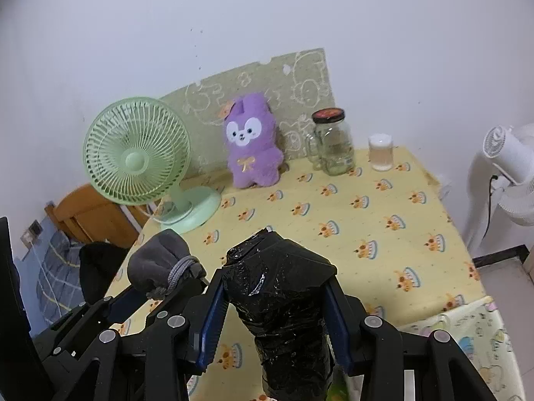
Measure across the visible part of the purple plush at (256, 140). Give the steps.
Actual span ≈ 11.0 cm
Endpoints: (228, 147), (275, 136)
Apparent span = sqrt((275 - 228)^2 + (147 - 136)^2) = 48 px
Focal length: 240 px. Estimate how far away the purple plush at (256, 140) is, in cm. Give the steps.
Depth = focal length * actual span / apparent span = 240 * 11.0 / 48 = 55.0 cm
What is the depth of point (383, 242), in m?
0.34
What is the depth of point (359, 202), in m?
0.43
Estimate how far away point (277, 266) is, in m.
0.11
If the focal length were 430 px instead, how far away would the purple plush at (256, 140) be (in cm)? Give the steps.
Depth = focal length * actual span / apparent span = 430 * 11.0 / 48 = 98.5 cm
